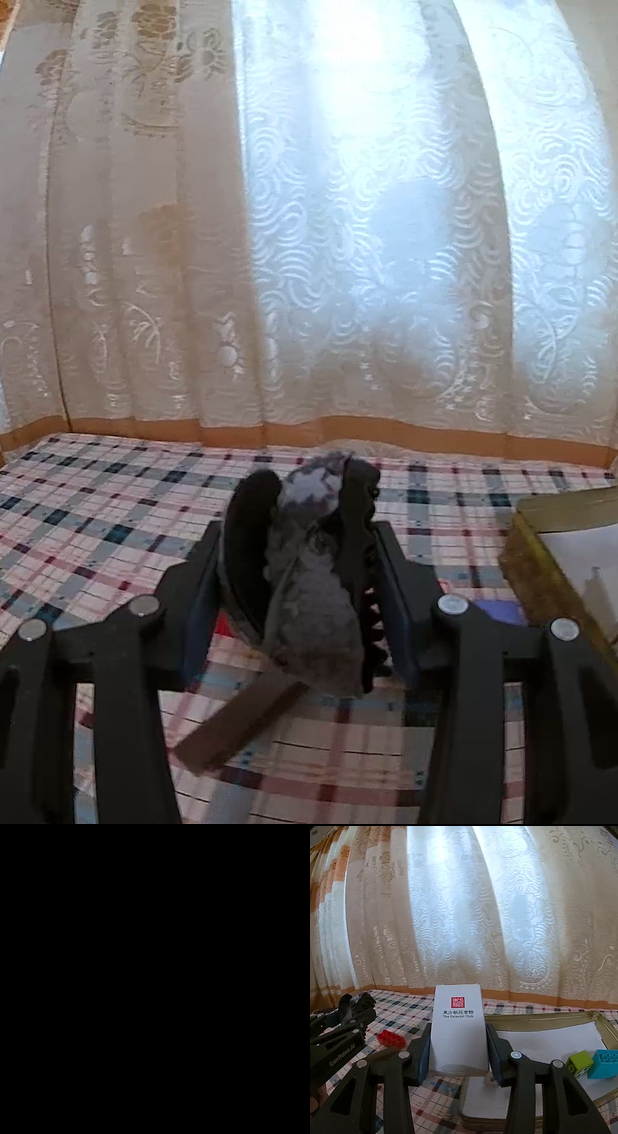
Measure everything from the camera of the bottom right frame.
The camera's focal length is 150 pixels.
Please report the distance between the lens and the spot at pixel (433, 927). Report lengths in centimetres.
42.3 cm
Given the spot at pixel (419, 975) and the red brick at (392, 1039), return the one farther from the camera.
The spot at pixel (419, 975)
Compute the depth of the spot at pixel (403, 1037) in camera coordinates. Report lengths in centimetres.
28.9 cm
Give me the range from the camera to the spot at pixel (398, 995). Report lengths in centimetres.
53.2 cm
